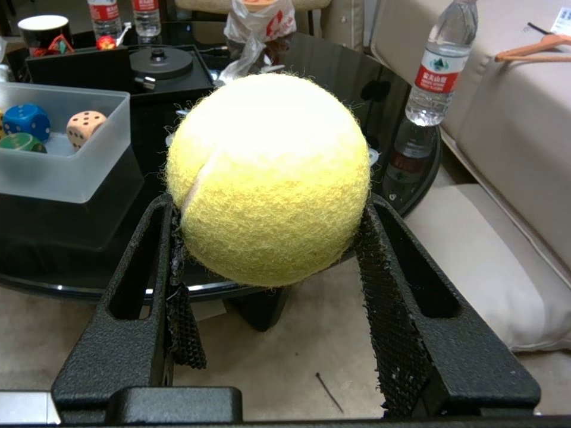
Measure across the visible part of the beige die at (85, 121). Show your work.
True size ≈ 5.5 cm
Edge pixels: (69, 140), (95, 111)
Size in pixels = √((95 − 69)² + (140 − 111)²) = 39 px
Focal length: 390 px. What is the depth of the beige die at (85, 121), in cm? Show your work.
Distance from the camera = focal length × true size / size in pixels = 390 × 5.5 / 39 = 55.0 cm
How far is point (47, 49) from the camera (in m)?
0.669
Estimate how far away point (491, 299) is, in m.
0.725
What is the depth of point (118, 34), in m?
0.910
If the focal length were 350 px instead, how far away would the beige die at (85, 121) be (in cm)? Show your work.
Distance from the camera = focal length × true size / size in pixels = 350 × 5.5 / 39 = 49.4 cm
